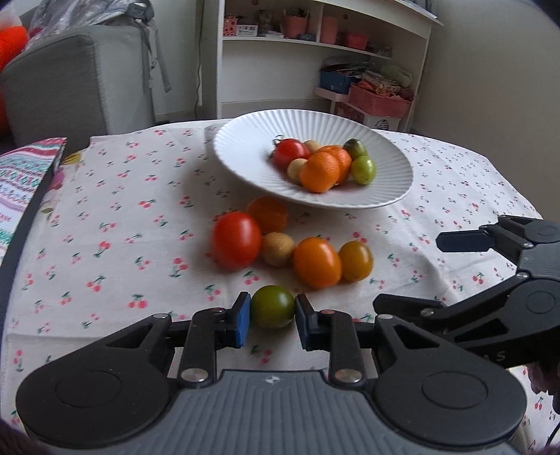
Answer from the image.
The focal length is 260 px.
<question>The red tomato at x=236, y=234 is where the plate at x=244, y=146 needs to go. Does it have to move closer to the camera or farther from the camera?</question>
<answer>closer</answer>
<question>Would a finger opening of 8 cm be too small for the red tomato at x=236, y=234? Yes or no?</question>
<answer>no</answer>
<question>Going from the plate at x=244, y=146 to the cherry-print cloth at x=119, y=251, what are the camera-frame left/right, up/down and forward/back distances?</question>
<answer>9.9 cm left / 11.1 cm down / 7.5 cm back</answer>
